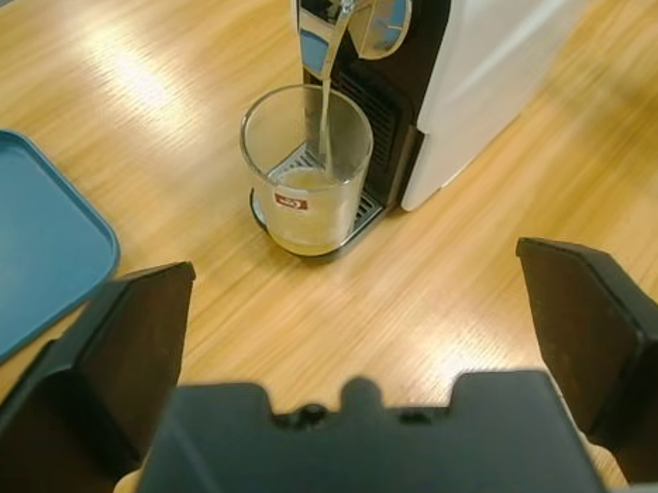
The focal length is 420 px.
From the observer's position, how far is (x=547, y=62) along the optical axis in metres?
0.333

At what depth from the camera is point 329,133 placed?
0.887 ft

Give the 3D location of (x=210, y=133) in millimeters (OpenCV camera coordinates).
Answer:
(-99, -94, 371)

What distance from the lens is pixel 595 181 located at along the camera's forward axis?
1.220 feet

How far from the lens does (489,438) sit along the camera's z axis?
0.152ft

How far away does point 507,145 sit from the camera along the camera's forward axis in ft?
1.260

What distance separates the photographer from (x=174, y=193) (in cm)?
34.2

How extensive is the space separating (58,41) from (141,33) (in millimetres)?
72

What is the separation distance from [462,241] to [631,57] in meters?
0.311

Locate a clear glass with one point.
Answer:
(306, 168)

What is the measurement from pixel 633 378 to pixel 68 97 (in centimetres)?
43.9

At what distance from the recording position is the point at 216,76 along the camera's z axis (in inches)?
15.75

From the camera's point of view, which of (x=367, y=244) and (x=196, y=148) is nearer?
(x=367, y=244)

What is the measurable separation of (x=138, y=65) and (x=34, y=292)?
22.0 cm

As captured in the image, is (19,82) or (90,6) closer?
(19,82)

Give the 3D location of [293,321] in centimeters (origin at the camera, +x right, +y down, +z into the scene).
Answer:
(-2.5, 5.4, 29.9)

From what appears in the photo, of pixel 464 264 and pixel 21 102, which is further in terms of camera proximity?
pixel 21 102

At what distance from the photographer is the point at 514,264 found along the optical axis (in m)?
0.330
